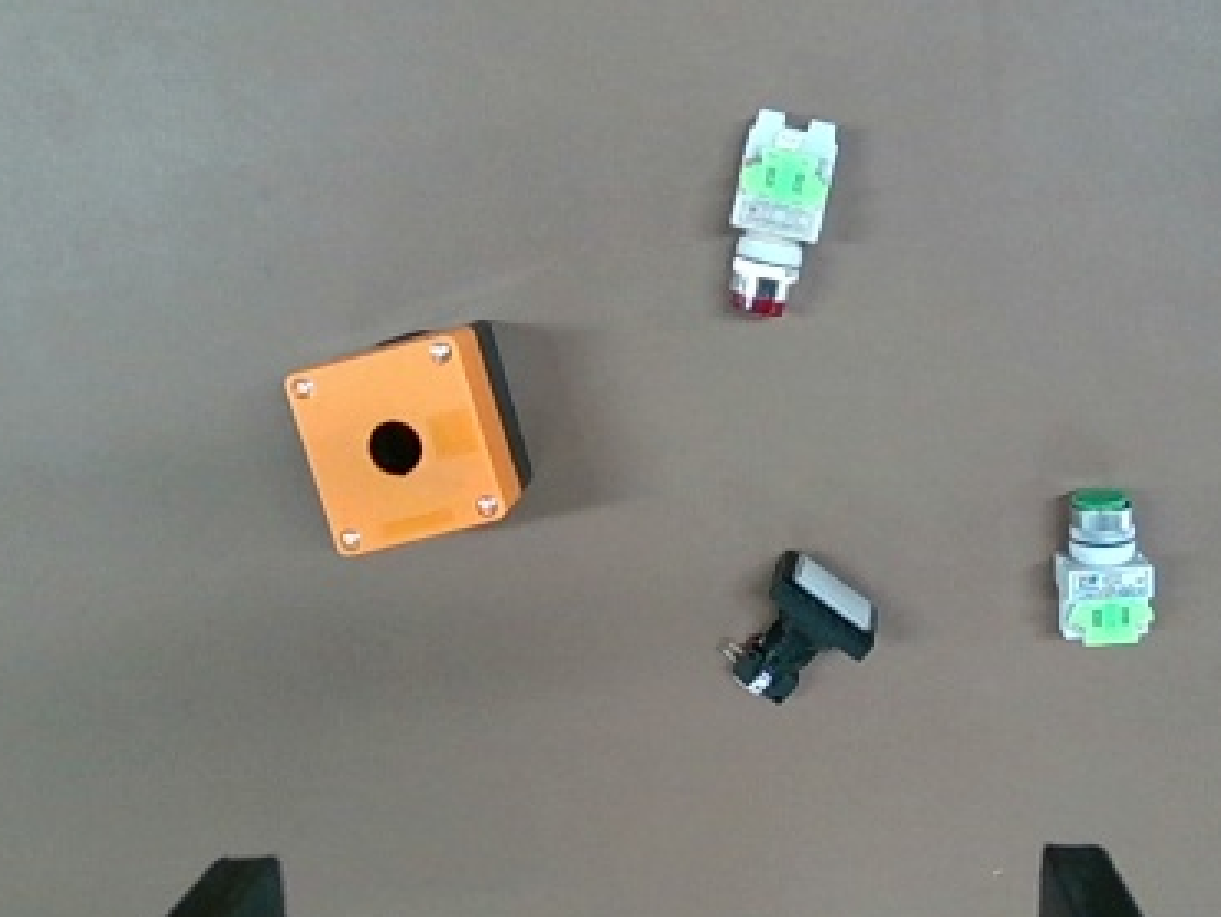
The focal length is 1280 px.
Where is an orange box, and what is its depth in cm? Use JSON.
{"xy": [407, 430], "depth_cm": 51.6}
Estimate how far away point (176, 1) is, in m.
0.539
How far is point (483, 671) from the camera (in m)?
0.589
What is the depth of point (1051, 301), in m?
0.555
